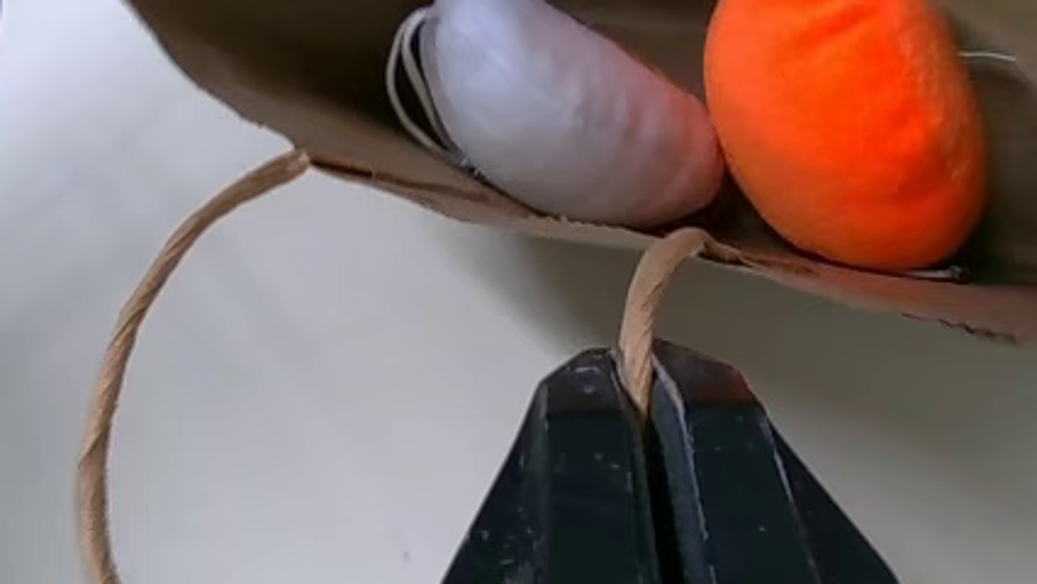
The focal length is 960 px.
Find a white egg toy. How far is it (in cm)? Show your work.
Position in the image: (539, 105)
Edges: (404, 20), (699, 209)
Apparent span = √((699 - 404)² + (209 - 20)²) = 350 px
Real span ≈ 8.3 cm
Depth = focal length · real span / apparent span = 960 · 8.3 / 350 = 22.8 cm
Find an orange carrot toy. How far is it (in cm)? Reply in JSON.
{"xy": [836, 83], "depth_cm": 17.9}
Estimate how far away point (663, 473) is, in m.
0.075
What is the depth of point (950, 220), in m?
0.183
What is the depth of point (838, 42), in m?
0.179
